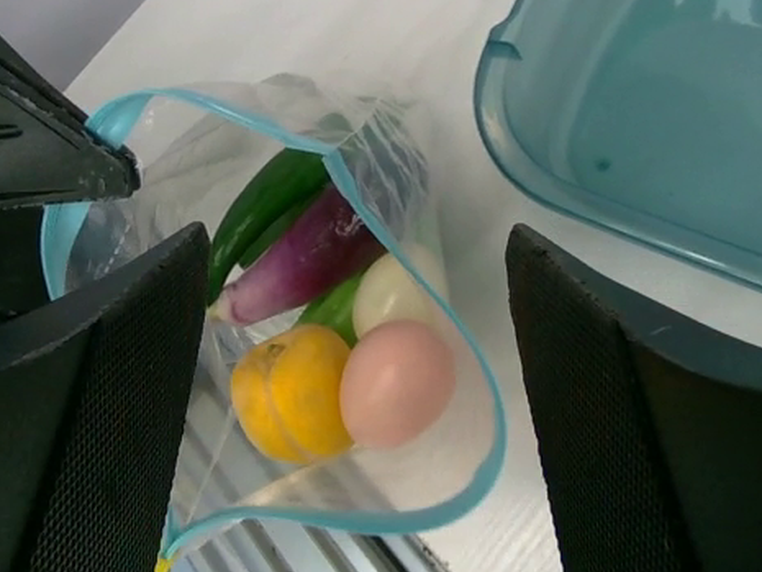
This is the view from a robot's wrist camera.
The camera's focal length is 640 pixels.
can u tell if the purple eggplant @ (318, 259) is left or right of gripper left
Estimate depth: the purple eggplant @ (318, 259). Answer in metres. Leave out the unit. 0.326
